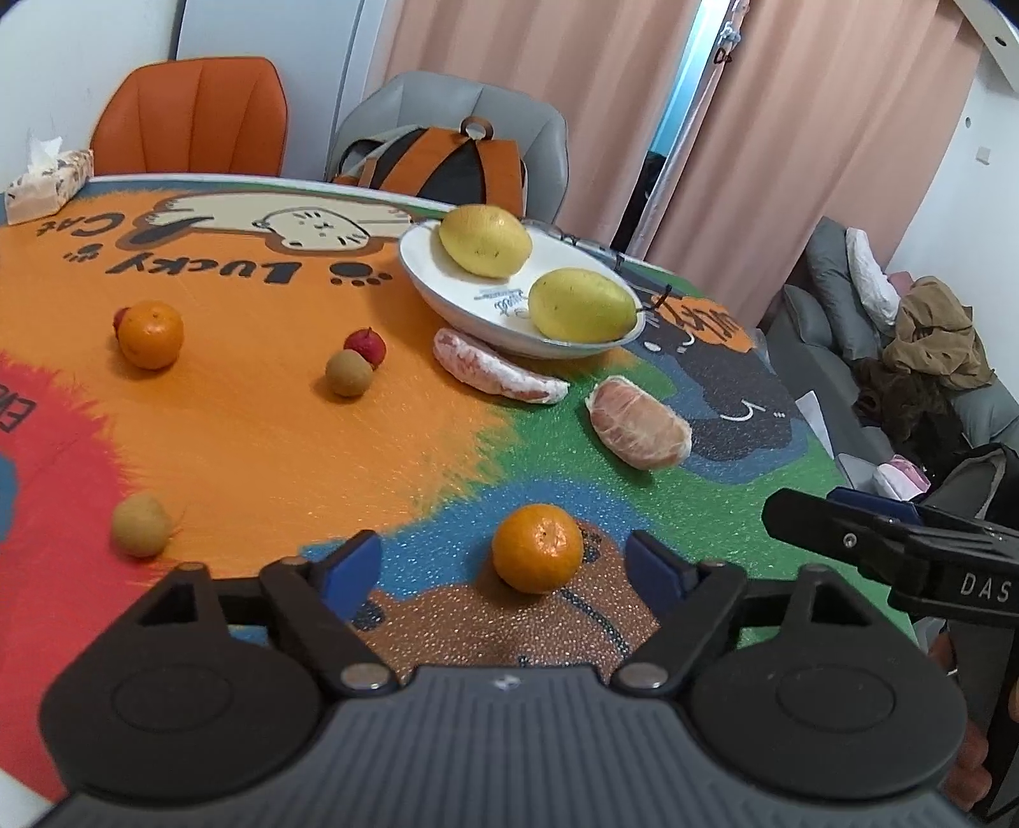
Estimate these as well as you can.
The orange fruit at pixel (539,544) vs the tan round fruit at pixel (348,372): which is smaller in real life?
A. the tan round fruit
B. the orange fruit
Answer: A. the tan round fruit
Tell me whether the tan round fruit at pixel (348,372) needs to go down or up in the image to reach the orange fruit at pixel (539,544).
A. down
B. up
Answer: A. down
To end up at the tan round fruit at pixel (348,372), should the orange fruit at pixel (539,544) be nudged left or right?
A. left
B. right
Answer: A. left
